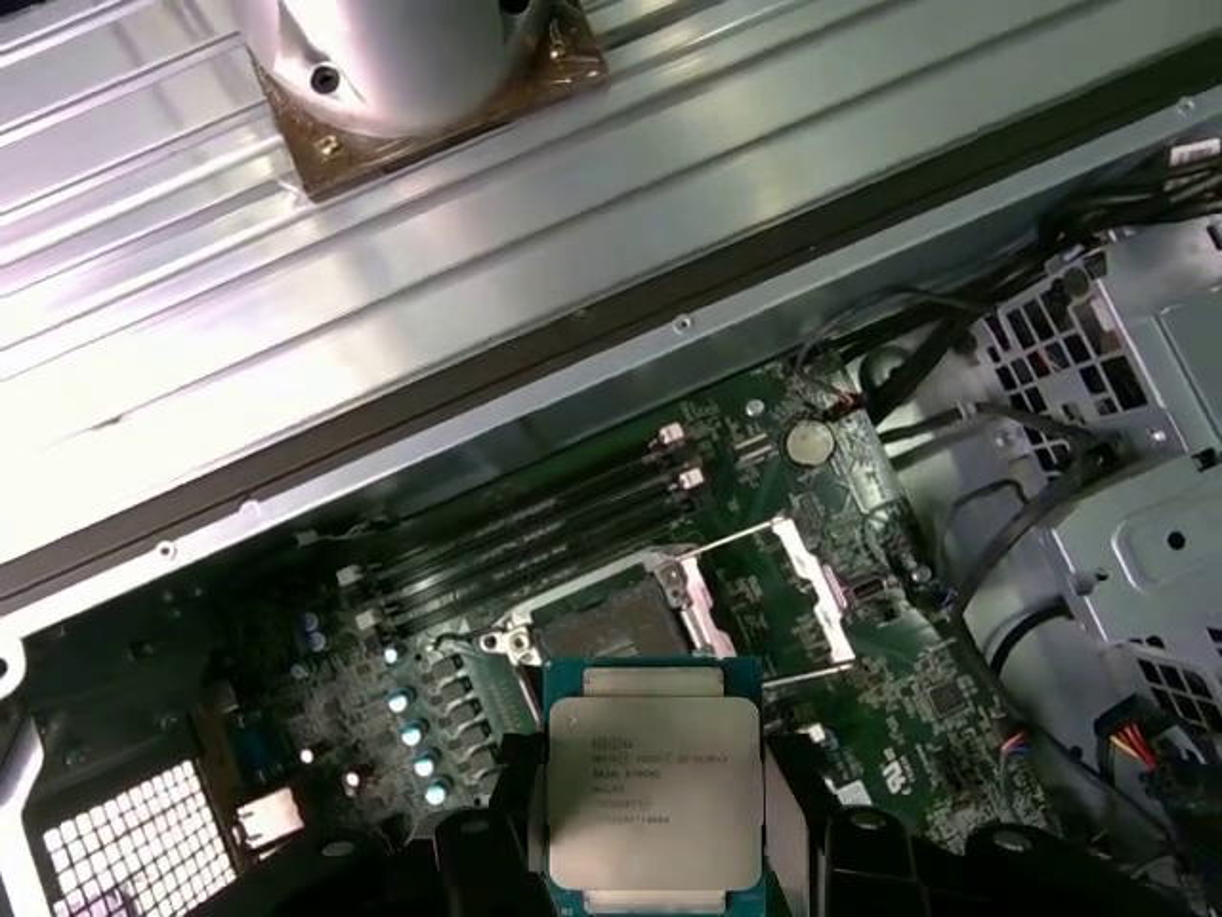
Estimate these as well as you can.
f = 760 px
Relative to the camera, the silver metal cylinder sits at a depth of 325 millimeters.
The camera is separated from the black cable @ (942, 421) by 344 millimeters.
